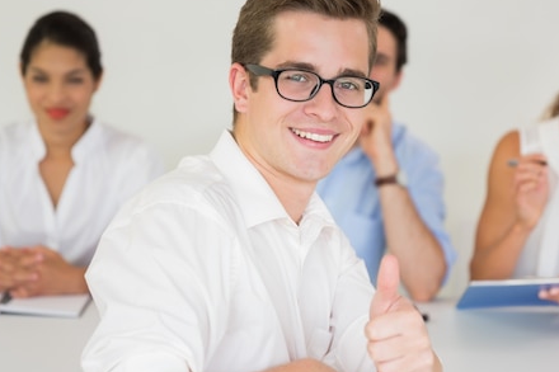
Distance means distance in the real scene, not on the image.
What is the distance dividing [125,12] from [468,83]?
1405 millimetres

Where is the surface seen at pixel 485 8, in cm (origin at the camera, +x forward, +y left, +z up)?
(371, -82, 70)

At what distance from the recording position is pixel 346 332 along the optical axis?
1.51 m

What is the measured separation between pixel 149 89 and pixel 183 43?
0.75 ft

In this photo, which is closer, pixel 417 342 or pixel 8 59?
pixel 417 342

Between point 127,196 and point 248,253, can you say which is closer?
point 248,253

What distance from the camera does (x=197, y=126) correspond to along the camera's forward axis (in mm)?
3784

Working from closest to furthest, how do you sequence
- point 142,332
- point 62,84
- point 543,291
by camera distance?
1. point 142,332
2. point 543,291
3. point 62,84

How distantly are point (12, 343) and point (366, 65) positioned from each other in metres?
1.03

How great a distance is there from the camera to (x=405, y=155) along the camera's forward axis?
116 inches

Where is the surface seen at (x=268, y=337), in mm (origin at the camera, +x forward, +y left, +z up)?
(1309, 15, -211)

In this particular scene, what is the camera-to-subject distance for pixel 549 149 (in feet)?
8.93

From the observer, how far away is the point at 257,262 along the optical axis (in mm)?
1352

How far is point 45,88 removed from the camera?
117 inches

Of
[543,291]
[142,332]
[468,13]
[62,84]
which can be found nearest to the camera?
[142,332]

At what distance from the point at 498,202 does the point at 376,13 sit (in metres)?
1.39

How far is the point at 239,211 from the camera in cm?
134

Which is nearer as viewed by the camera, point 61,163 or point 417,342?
point 417,342

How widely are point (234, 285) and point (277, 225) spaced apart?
18 centimetres

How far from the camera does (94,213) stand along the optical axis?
296cm

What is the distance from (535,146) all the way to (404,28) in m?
0.54

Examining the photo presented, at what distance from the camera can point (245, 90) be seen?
143 cm

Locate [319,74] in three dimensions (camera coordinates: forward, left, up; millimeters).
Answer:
(1350, -57, 160)
